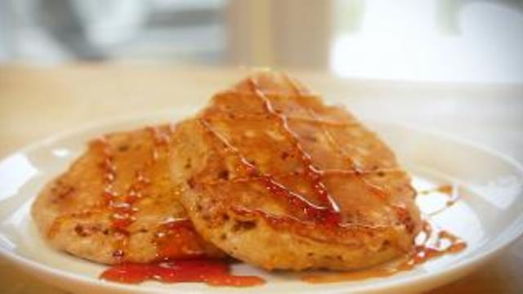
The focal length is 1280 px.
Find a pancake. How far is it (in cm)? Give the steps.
Position in the image: (291, 180)
Edges: (176, 131), (416, 233)
Size in the image = √((416 - 176)² + (233 - 131)²) = 261 px
Real size ≈ 10.5 cm
Depth = focal length · real size / size in the image = 1280 · 10.5 / 261 = 51.5 cm
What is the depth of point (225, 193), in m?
0.499
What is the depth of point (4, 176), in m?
0.587
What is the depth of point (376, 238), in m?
0.494
